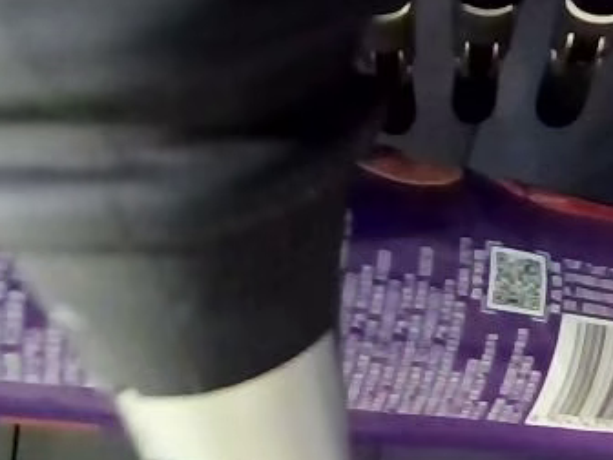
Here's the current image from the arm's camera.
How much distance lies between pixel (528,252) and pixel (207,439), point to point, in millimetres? About 68mm.
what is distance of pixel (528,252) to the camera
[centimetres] About 10.3cm.
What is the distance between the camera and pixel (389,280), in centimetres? About 9.8cm.
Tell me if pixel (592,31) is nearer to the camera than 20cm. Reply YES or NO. YES.
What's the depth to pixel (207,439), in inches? About 2.7in.
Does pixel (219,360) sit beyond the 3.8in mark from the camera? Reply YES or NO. NO.
